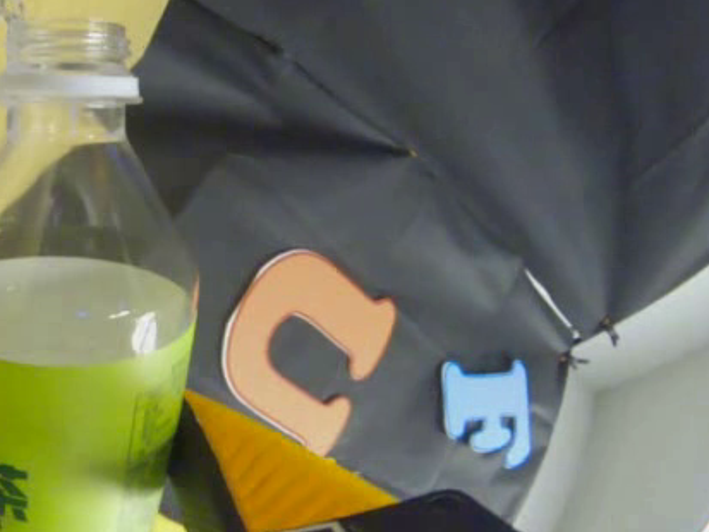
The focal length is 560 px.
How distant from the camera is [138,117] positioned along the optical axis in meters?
0.676

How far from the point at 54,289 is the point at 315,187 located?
31.40 inches

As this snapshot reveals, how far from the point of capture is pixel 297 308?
2.611 ft

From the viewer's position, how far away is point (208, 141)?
747mm

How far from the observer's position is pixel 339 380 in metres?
0.834

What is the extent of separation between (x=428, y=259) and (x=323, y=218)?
273mm

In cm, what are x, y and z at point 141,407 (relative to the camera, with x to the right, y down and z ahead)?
(-3.8, 3.2, 9.9)

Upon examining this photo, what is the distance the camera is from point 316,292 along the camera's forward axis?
0.828 metres

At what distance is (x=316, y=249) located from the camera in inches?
33.24

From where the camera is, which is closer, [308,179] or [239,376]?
[239,376]

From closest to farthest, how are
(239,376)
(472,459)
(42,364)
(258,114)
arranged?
(42,364) → (239,376) → (258,114) → (472,459)

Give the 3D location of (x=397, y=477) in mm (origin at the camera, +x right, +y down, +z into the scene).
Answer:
(118, 404, 899)

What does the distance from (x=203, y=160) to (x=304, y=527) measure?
713mm

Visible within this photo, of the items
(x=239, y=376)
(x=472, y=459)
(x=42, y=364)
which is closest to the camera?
(x=42, y=364)

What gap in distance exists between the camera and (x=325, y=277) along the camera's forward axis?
84.6cm

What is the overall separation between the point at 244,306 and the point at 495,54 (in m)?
0.605

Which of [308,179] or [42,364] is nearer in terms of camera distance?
[42,364]

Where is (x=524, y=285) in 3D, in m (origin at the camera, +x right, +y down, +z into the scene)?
(0.431, 0.072, 1.317)

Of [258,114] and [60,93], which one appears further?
[258,114]

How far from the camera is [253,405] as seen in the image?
0.712m

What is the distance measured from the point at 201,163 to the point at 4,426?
69.0 centimetres

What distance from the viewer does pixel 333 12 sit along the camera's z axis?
78.3 cm
